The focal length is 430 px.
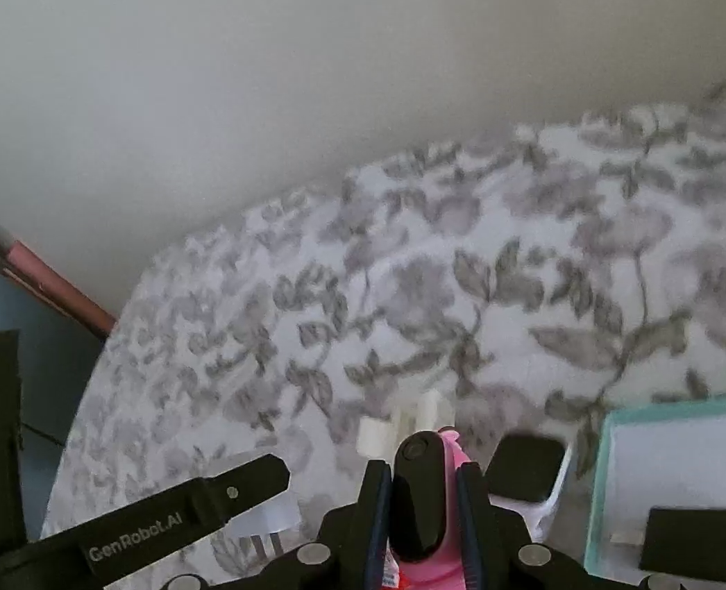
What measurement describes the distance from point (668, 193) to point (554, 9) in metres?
0.20

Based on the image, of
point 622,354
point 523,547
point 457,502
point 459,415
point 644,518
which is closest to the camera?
point 523,547

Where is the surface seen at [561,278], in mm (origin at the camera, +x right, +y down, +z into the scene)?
(124, -13, 250)

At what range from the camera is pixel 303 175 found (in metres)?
0.57

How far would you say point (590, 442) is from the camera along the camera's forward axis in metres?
0.18

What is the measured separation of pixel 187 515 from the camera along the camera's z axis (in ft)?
0.37

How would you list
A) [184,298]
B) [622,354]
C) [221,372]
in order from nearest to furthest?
[622,354] < [221,372] < [184,298]

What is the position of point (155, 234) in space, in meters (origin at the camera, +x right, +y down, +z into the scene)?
(-0.444, -0.142, 0.838)

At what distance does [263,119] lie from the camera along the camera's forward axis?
0.52m

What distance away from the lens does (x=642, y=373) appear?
18.6 cm

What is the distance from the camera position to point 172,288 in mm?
652

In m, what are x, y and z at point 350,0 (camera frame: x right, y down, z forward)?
(-0.023, -0.298, 0.356)

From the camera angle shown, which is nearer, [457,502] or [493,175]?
[457,502]

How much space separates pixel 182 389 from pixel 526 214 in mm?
398

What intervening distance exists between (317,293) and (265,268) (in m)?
0.12

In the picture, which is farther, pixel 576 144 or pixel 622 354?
pixel 576 144

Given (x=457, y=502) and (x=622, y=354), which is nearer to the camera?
(x=457, y=502)

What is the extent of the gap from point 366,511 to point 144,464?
44.6 cm

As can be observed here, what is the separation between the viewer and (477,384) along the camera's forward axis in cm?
24.2

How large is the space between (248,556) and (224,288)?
1.110ft

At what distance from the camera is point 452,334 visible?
0.907ft

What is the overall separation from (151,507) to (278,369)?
0.26m

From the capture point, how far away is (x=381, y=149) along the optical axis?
49.4cm
